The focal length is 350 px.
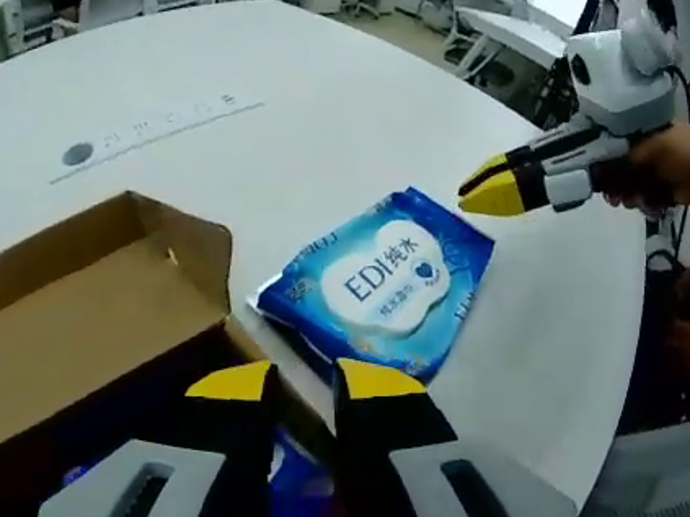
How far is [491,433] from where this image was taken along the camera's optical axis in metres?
0.220

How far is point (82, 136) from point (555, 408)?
576mm

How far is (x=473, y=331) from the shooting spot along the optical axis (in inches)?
10.68

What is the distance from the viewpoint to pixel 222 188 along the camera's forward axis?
1.011 feet

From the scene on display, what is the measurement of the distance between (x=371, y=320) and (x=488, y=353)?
0.115m

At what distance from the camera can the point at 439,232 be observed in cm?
28.7

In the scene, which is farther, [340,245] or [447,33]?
[447,33]

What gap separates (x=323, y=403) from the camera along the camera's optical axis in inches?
8.47

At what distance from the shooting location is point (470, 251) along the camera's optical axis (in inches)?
11.11

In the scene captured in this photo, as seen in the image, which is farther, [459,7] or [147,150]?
[459,7]

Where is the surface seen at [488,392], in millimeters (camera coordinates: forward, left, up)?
(240, -113, -107)

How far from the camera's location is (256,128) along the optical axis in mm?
377

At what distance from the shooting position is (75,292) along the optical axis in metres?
0.176

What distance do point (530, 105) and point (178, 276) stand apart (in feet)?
8.661

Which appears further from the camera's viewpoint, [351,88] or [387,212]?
[351,88]

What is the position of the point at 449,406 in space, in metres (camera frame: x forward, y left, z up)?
(0.229, -0.078, -0.110)

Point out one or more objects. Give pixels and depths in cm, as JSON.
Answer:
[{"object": "pack", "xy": [379, 286], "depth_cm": 24.1}, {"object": "open shoe box", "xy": [35, 361], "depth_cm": 11.9}]

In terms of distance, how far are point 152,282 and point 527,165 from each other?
0.252 metres
